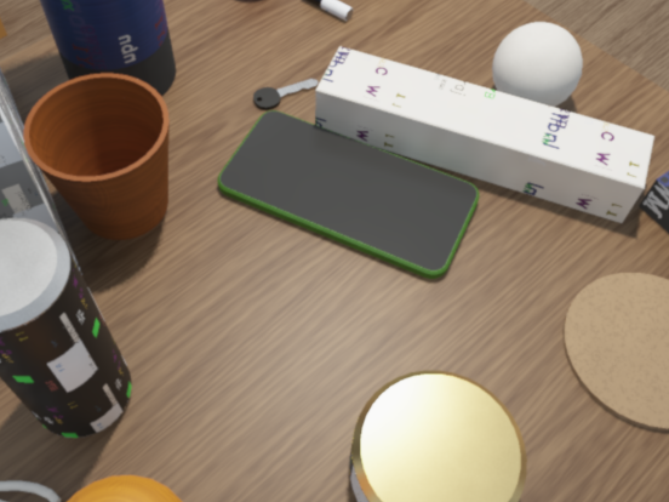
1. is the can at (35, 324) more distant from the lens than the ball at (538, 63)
no
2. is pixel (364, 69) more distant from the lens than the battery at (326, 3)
no
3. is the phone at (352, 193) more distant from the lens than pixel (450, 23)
no
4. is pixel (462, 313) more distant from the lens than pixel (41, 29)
no
